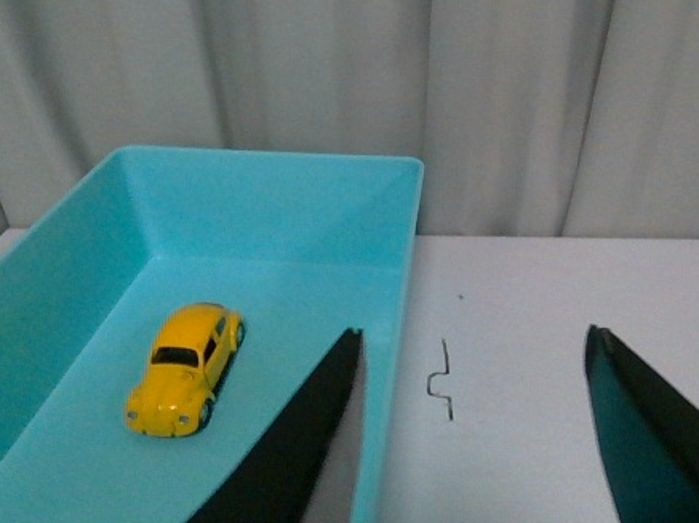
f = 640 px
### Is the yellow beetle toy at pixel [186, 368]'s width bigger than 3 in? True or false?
false

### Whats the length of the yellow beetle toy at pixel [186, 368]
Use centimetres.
about 8.6 cm

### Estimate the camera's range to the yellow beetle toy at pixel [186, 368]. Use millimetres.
about 384 mm

